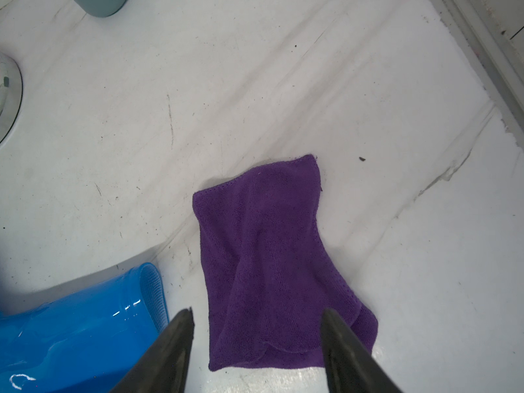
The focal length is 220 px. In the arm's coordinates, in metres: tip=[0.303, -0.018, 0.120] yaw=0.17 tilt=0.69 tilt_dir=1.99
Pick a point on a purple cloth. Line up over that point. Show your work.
Purple cloth: at (264, 255)
Going straight down, the gripper lands at: (280, 285)
Offset right in the image ≈ -0.014 m
Offset up in the image ≈ 0.022 m
Image right, in the arm's axes = (cos(yaw), sin(yaw)) = (cos(0.17), sin(0.17)) = (0.986, 0.169)
Image up, in the arm's axes = (-sin(yaw), cos(yaw)) = (-0.169, 0.986)
Move = offset right · image right + offset up · image up = -0.014 · (0.986, 0.169) + 0.022 · (-0.169, 0.986) = (-0.018, 0.019) m
Target = tip + move = (0.303, -0.018) + (-0.018, 0.019) = (0.285, 0.001) m
Length of the move = √((-0.018)² + 0.019²) = 0.026 m
Already lined up (within 0.02 m)? 0.026 ≥ 0.02, so no
